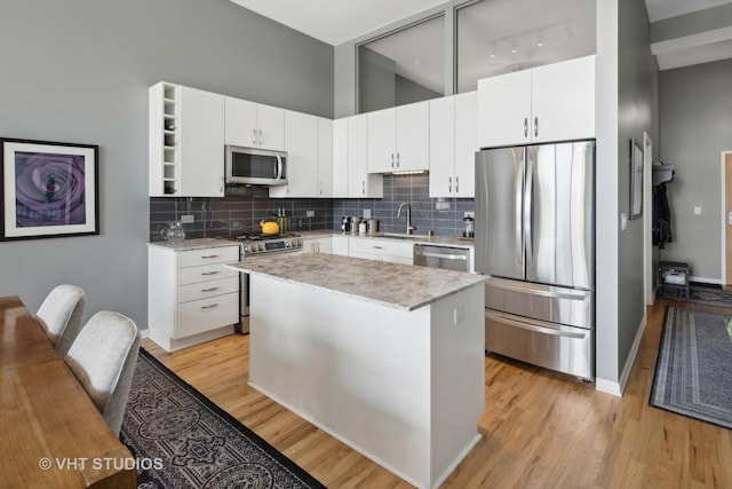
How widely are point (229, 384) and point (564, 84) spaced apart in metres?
3.13

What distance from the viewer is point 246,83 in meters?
4.31

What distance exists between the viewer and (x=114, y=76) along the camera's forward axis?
337 centimetres

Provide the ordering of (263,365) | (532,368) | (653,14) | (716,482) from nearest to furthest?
(716,482) < (263,365) < (532,368) < (653,14)

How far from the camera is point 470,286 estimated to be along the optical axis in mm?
1955

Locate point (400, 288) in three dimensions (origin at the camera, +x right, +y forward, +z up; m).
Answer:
(0.16, 1.87, -0.20)

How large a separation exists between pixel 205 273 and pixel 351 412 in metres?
2.02

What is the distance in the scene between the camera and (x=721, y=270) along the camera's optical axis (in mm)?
5797

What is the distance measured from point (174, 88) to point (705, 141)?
694 cm

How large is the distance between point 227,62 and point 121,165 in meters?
1.53

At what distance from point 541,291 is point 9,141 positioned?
156 inches

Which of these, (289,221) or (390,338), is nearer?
(390,338)

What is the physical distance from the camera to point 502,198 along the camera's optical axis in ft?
10.1

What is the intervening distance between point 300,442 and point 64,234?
2.54m

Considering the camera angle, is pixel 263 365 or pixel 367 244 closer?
pixel 263 365

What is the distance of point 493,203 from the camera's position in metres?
3.15

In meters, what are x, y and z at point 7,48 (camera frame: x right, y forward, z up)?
(-2.55, 2.85, 1.39)

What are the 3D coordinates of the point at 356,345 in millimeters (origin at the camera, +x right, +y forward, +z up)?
(-48, 1993, -500)

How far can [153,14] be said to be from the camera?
357cm

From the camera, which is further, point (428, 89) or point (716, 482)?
point (428, 89)

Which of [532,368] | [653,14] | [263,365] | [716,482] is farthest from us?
[653,14]

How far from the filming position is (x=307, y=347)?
2262mm

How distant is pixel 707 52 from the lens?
5.31 meters
